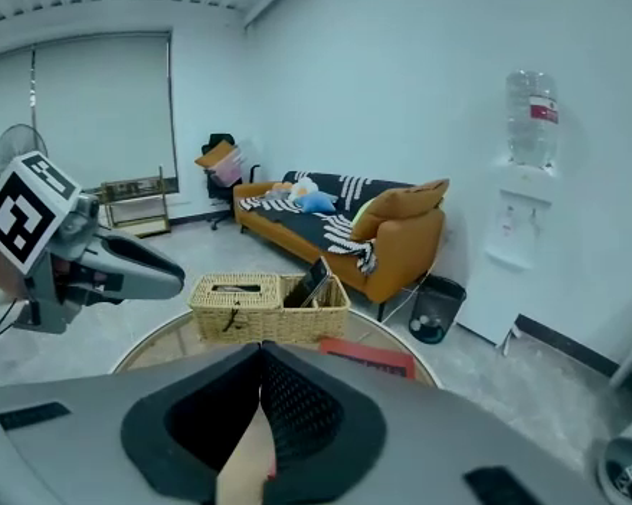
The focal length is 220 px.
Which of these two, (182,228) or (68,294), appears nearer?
(68,294)

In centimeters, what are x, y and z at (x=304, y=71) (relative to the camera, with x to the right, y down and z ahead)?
(-2.8, -177.5, 173.3)

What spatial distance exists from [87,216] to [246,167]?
2.958 metres

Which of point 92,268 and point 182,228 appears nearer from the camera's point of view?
point 92,268

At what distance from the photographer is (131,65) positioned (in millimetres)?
1411

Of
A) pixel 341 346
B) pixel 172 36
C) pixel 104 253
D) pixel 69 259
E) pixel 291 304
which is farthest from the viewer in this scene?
pixel 172 36

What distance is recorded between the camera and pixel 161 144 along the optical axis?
2.044 metres

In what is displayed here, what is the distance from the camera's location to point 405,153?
142.5 centimetres

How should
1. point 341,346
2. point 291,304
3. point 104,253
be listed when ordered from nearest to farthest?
point 104,253
point 341,346
point 291,304

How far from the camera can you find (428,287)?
1313mm

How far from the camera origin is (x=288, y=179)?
7.317 feet

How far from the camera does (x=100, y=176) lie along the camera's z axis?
5.425 ft

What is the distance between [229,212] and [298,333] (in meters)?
2.685

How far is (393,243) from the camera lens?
0.971m

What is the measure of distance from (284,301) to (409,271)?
937 mm

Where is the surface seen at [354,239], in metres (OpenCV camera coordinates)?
(0.206, -0.066, 1.162)

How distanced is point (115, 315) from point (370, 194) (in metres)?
1.900

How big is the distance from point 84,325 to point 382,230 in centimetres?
169.4

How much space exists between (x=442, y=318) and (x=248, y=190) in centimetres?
200.8

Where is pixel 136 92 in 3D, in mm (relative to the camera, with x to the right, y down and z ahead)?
(-2059, -1912, 1591)

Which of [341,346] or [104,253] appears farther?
[341,346]

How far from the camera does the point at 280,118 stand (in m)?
2.200

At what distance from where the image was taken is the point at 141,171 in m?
1.991
